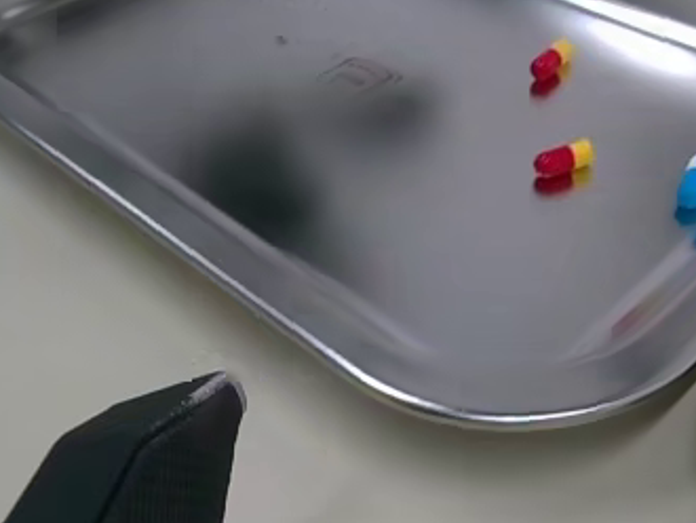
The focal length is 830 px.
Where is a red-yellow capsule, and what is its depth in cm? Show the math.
Pixel: (572, 157)
Edge pixels: (537, 168), (593, 150)
Span in the image = √((593 − 537)² + (168 − 150)²) = 59 px
Actual span ≈ 1.7 cm
Depth = focal length × actual span ÷ span in the image = 830 × 1.7 ÷ 59 = 23.9 cm
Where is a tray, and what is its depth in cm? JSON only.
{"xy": [549, 296], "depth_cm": 20.4}
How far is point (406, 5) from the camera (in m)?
0.31
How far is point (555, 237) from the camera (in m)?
0.22
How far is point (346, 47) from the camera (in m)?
0.29
